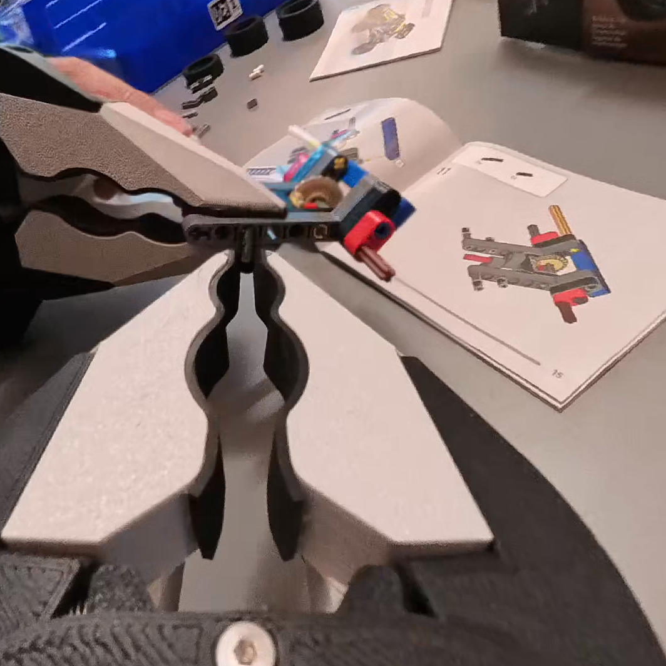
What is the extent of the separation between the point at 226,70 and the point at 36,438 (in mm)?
524

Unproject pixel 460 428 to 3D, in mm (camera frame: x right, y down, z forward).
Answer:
(19, 15, 85)

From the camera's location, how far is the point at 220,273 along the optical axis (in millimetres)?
116

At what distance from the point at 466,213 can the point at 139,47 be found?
44.0 cm

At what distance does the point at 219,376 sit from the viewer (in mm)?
110

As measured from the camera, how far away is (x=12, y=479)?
6.5 centimetres

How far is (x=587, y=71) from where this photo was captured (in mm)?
310

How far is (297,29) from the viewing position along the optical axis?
0.49m

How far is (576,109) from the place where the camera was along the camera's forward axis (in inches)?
11.39

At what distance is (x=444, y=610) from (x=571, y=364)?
0.15 metres

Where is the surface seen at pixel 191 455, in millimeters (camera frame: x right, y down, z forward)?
(-22, 18, 73)

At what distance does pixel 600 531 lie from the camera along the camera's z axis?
6.29 inches

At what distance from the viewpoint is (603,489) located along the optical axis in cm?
16.7

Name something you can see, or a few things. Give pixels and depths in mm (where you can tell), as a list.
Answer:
- small dark pin (246,242)
- assembly (333,199): 176 mm
- open instruction booklet (556,256): 227 mm
- leaflet (385,28): 434 mm
